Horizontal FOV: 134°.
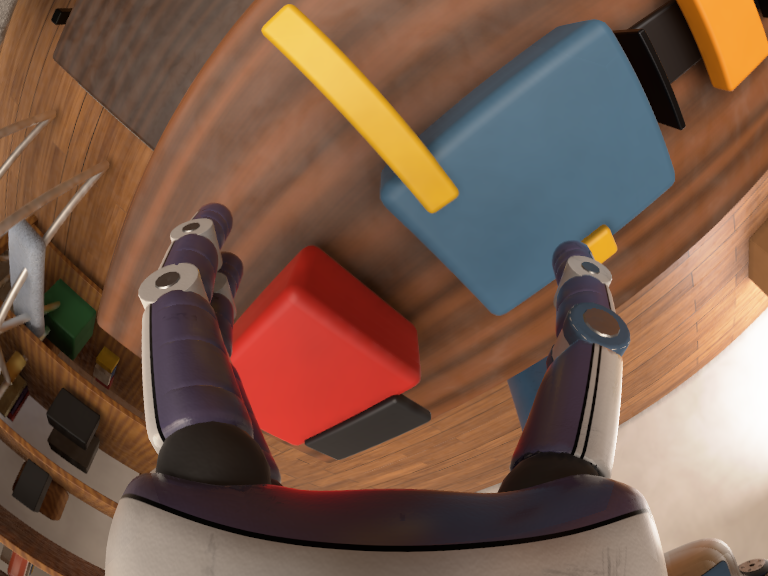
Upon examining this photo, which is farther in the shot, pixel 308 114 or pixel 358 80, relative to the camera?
pixel 308 114

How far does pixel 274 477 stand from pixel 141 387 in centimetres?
238.6

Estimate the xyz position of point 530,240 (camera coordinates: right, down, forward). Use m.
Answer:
(0.091, -0.030, 0.190)

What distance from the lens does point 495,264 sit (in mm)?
200

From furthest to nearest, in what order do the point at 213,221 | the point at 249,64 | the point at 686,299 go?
the point at 686,299 > the point at 249,64 > the point at 213,221

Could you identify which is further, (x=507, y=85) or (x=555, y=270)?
(x=507, y=85)

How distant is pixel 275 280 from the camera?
9.95 inches

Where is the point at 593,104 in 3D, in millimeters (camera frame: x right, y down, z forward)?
(117, -102, 137)

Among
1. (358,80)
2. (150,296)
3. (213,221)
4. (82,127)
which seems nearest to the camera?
(150,296)

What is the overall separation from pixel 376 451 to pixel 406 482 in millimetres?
694

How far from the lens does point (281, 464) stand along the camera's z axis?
235.3 centimetres

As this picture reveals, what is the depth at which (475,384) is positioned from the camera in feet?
1.223

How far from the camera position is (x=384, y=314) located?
264 mm

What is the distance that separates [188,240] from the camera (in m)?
0.088

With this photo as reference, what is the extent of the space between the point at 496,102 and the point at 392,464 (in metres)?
2.566

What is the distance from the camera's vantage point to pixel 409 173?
16.5 cm

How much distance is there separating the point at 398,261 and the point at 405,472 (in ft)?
8.470

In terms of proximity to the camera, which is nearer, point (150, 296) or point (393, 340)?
point (150, 296)

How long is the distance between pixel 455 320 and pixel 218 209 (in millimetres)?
248

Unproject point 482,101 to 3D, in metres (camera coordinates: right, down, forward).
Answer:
(0.052, -0.099, 0.150)

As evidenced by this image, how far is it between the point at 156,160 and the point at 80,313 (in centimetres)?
178.8

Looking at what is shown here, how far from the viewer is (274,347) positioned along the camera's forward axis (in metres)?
0.225

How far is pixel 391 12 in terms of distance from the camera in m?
0.163
